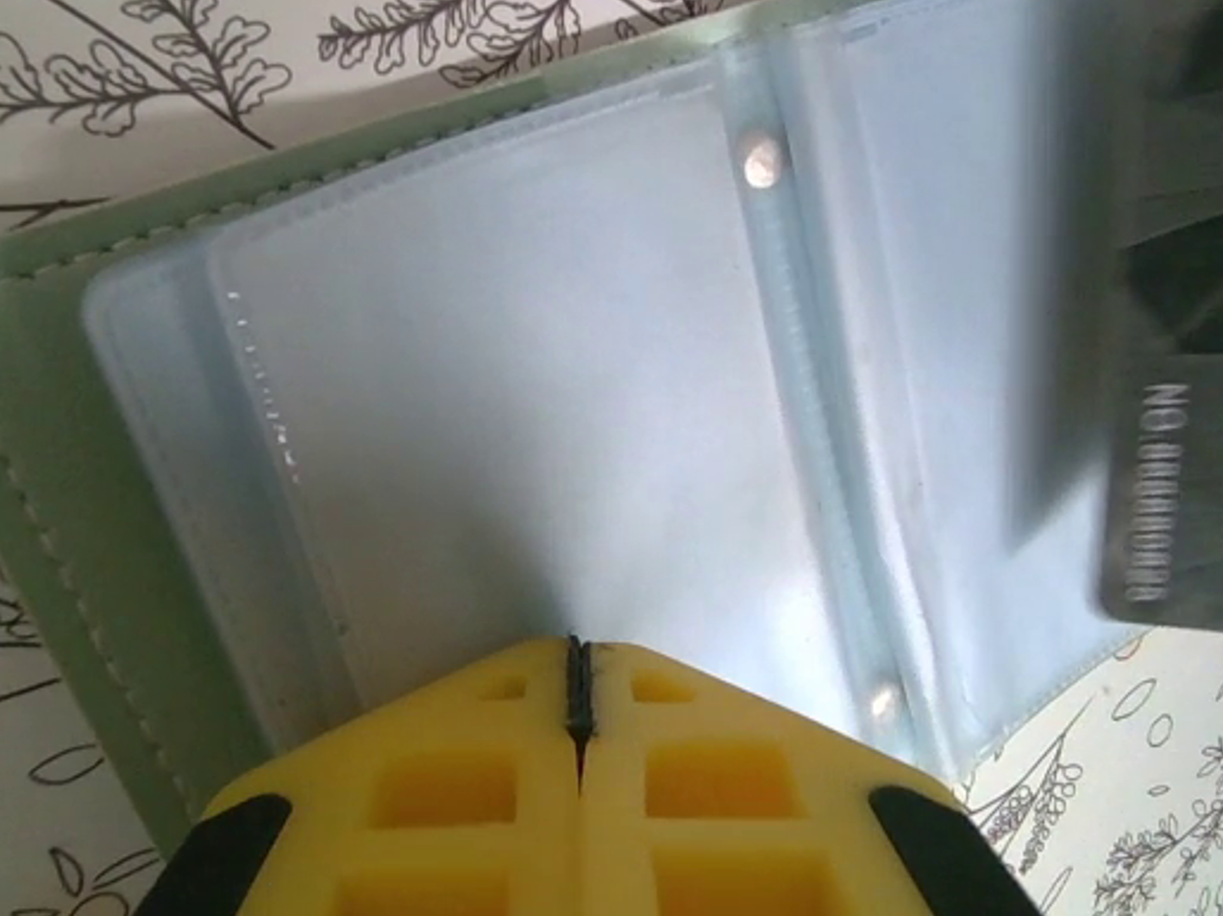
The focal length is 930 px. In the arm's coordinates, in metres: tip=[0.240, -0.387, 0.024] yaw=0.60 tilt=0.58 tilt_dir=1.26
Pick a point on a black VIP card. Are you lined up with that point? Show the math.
Black VIP card: at (1209, 505)
Spot straight below the gripper: (542, 659)
Gap right in the image ~ 0.074 m
Gap up in the image ~ 0.013 m
Image right, in the arm's axes = (cos(yaw), sin(yaw)) = (cos(0.60), sin(0.60)) = (0.825, 0.565)
Image up, in the arm's axes = (-sin(yaw), cos(yaw)) = (-0.565, 0.825)
Move = gap right * image right + gap up * image up = 0.074 * (0.825, 0.565) + 0.013 * (-0.565, 0.825) = (0.054, 0.053) m
Goal = tip + move = (0.240, -0.387) + (0.054, 0.053) = (0.294, -0.334) m
Distance to move = sqrt(0.054**2 + 0.053**2) = 0.076 m
Lined up (within 0.02 m)? 0.076 >= 0.02, so no
